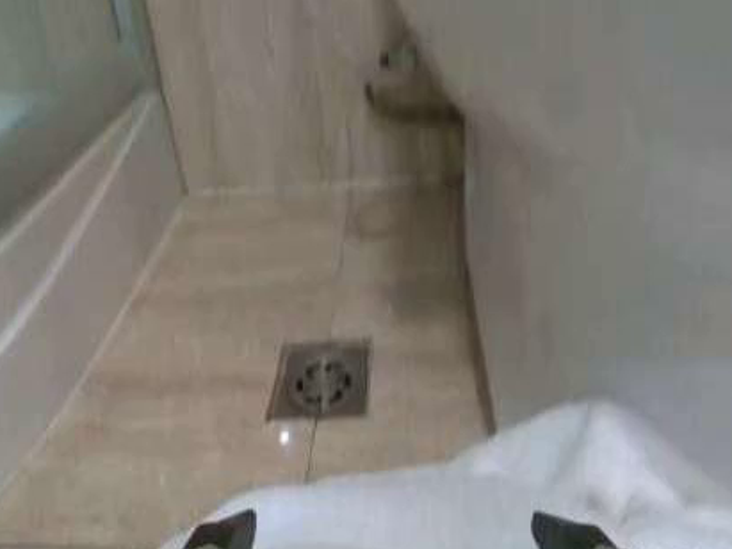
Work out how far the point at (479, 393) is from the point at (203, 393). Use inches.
Roughly 10.9 inches in a straight line.
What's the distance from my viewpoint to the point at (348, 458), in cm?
Its depth is about 50.3 centimeters.
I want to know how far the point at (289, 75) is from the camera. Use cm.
81.9 centimeters from the camera.
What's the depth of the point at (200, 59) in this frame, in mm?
Its depth is about 818 millimeters.
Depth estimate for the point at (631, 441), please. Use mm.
The depth is 311 millimeters.
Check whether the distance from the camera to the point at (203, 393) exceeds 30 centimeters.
yes
